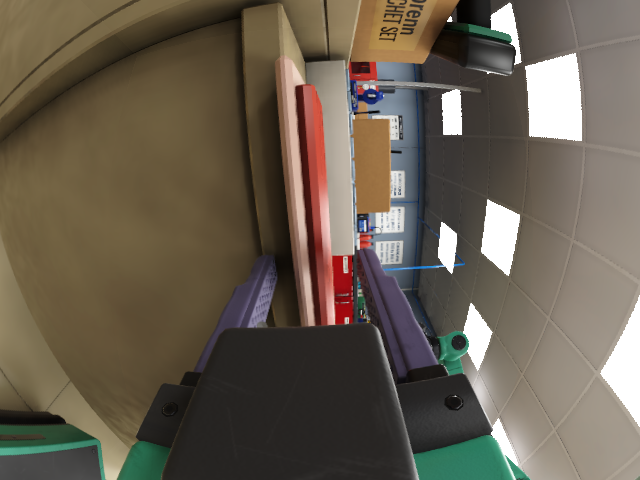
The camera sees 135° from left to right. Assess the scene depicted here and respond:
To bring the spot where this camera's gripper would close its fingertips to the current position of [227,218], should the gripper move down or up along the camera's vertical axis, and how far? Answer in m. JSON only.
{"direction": "up", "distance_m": 0.030}

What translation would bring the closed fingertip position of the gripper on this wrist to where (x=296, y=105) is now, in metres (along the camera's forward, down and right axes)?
(-0.049, -0.080, -0.009)

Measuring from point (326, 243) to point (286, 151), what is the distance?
0.063 meters

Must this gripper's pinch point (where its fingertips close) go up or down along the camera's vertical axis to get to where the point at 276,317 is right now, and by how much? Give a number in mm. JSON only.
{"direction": "down", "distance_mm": 41}

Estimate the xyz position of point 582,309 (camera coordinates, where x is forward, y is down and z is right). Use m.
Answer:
(1.139, 0.456, 1.721)

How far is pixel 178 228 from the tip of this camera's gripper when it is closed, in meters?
0.112

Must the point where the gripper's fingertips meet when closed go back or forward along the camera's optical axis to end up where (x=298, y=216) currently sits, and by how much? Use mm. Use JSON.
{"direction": "back", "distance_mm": 36}

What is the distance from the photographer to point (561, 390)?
1185 mm

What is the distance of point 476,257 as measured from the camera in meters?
2.798

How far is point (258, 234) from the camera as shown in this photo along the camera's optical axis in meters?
0.189

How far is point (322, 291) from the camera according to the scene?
0.508 ft

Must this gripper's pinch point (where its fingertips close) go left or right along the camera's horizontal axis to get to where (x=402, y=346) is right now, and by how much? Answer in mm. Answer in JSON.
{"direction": "right", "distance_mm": 30}

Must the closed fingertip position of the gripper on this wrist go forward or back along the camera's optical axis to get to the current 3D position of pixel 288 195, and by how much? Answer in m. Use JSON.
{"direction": "back", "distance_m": 0.039}

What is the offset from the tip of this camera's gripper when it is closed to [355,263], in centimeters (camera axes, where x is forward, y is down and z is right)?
(217.8, 19.0, 31.2)

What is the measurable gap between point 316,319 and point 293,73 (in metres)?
0.138

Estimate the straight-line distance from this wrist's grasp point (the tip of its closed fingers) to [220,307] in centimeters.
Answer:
10.3

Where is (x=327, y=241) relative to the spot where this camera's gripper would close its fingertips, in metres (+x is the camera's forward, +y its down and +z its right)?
(0.008, -0.014, 0.007)

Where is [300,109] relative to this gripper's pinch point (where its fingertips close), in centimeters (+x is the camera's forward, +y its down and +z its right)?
(-4.9, -7.7, -0.7)

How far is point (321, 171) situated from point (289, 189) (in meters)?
0.028

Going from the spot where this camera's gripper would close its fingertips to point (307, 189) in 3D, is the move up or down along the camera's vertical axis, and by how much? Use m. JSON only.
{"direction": "up", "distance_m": 0.040}
